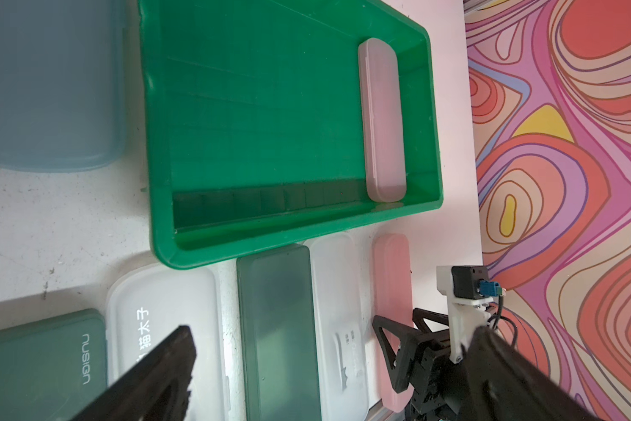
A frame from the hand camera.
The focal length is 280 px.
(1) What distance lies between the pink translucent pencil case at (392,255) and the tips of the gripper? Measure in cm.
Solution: 32.1
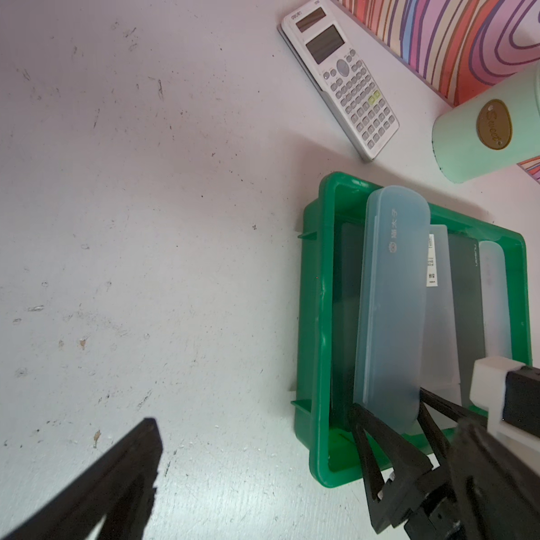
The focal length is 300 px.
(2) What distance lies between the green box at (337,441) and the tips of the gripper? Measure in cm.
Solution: 20.8
